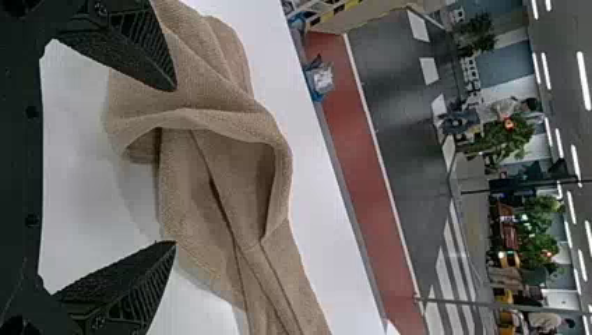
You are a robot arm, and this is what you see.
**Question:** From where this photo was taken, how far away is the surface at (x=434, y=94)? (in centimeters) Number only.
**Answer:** 644.6

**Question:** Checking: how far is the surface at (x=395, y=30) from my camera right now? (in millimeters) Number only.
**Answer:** 4694

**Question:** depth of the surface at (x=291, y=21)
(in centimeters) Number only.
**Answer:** 147.6

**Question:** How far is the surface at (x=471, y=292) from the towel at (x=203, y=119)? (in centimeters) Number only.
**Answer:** 703.7

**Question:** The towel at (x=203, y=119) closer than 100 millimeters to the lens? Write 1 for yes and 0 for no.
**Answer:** 0

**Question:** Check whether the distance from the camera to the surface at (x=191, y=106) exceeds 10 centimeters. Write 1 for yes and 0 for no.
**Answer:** 1

